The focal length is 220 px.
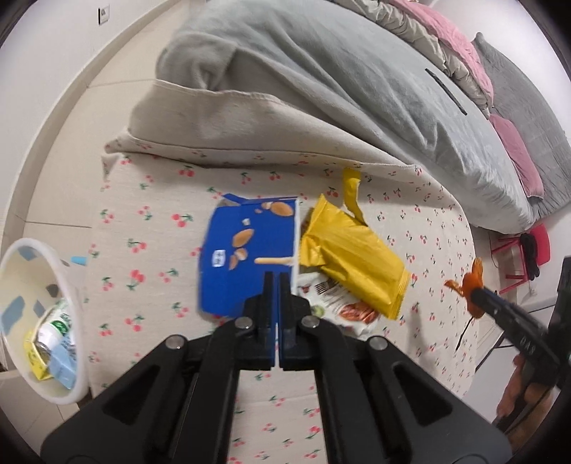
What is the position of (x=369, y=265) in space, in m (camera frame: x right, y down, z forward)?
(0.079, 0.035, 0.175)

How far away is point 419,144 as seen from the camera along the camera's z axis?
0.212 meters

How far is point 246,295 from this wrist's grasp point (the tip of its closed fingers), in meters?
0.031

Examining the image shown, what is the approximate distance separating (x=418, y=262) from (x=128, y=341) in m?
0.326

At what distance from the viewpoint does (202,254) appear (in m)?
0.168

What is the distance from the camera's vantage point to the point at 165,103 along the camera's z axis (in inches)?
5.20

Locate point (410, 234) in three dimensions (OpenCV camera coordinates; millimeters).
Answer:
(176, 12, 250)

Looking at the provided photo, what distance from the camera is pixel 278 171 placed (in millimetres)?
216

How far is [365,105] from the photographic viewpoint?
6.79 inches

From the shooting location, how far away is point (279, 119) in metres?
0.152

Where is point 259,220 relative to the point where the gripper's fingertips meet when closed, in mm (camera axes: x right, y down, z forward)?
(-13, -38, 37)

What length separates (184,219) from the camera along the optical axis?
17.6cm

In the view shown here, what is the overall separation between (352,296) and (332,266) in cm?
3.9

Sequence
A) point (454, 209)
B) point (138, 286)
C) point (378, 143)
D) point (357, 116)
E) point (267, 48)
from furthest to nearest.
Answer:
point (454, 209) > point (378, 143) > point (357, 116) > point (138, 286) > point (267, 48)

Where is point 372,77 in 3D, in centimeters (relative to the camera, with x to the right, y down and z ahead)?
(9.0, -13.8, 15.7)

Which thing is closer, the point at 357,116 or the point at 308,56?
the point at 308,56

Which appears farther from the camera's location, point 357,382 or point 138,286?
point 138,286

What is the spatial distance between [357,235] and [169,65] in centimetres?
20.9

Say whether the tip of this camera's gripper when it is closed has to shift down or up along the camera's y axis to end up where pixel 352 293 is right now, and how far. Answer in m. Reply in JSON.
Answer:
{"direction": "down", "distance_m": 0.027}

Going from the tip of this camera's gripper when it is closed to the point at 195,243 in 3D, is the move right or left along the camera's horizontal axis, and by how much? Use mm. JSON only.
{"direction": "left", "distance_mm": 67}

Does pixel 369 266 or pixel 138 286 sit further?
pixel 369 266

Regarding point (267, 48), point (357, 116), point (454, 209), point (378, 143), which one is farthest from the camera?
point (454, 209)

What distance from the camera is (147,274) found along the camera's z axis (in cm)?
15.2

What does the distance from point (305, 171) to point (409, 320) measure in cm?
21.5

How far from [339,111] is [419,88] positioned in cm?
21.8

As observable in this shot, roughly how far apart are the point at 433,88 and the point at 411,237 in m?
0.339

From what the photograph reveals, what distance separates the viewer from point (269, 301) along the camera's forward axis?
94 millimetres
